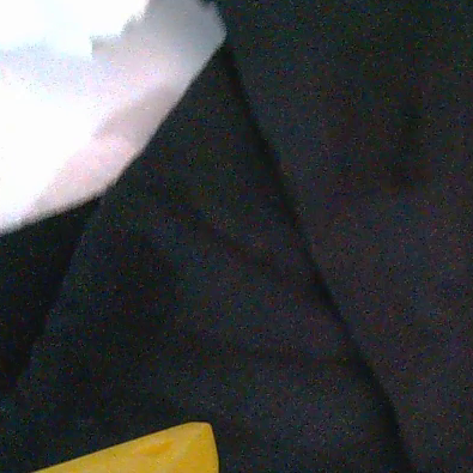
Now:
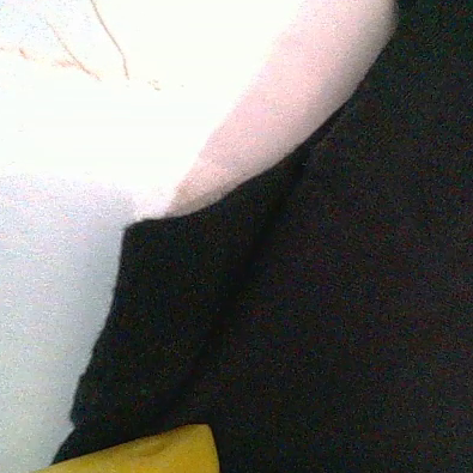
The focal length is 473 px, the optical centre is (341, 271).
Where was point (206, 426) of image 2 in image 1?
on the gripper
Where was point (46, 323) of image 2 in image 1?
out of view
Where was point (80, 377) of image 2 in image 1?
out of view
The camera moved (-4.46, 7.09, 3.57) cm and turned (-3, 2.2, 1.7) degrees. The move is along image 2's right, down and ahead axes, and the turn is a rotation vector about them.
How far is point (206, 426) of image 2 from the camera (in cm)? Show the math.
Same point in image 1: it moves with the camera, so can't triangulate
Estimated depth ≈ 9.2 cm
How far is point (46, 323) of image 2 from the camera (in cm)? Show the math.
Same point in image 1: out of view, so can't triangulate
Estimated depth ≈ 8.1 cm
